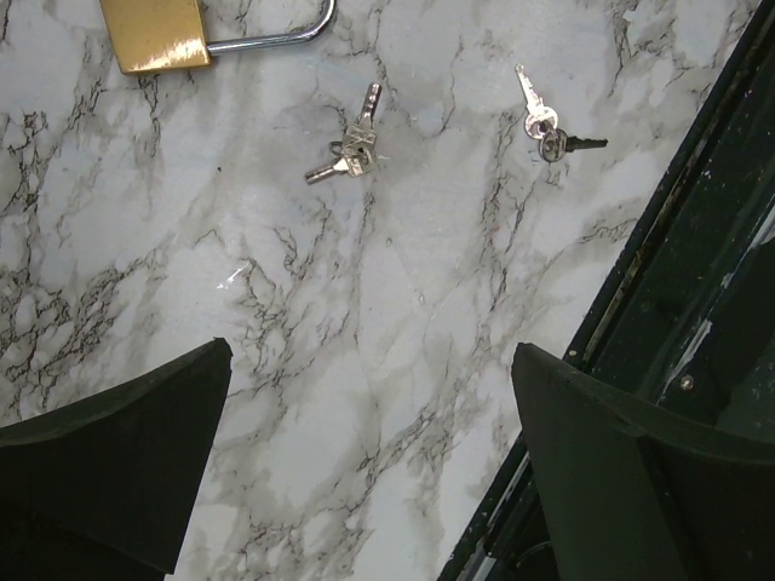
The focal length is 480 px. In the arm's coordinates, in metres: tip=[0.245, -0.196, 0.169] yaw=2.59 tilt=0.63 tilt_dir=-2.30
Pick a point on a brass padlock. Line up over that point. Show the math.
Brass padlock: pixel (158, 35)
Going straight down, the gripper lands at: (350, 264)
Offset right in the picture ≈ -0.093 m
Offset up in the picture ≈ 0.123 m
Picture right, in the arm's axes = (cos(yaw), sin(yaw)) = (cos(2.59), sin(2.59)) = (-0.852, 0.524)
Picture up, in the arm's axes = (-sin(yaw), cos(yaw)) = (-0.524, -0.852)
Move = offset right × picture right + offset up × picture up = -0.093 × (-0.852, 0.524) + 0.123 × (-0.524, -0.852) = (0.015, -0.154) m
New position = tip + move = (0.245, -0.196) + (0.015, -0.154) = (0.260, -0.350) m
Length of the move = √(0.015² + (-0.154)²) = 0.155 m
Already lined up (within 0.02 m)? 0.155 ≥ 0.02, so no
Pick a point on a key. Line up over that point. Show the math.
Key: pixel (356, 157)
Going straight down, the gripper lands at: (350, 264)
Offset right in the picture ≈ 0.005 m
Offset up in the picture ≈ 0.064 m
Picture right, in the arm's axes = (cos(yaw), sin(yaw)) = (cos(2.59), sin(2.59)) = (-0.852, 0.524)
Picture up, in the arm's axes = (-sin(yaw), cos(yaw)) = (-0.524, -0.852)
Move = offset right × picture right + offset up × picture up = 0.005 × (-0.852, 0.524) + 0.064 × (-0.524, -0.852) = (-0.038, -0.052) m
New position = tip + move = (0.245, -0.196) + (-0.038, -0.052) = (0.207, -0.248) m
Length of the move = √((-0.038)² + (-0.052)²) = 0.064 m
Already lined up (within 0.02 m)? 0.064 ≥ 0.02, so no
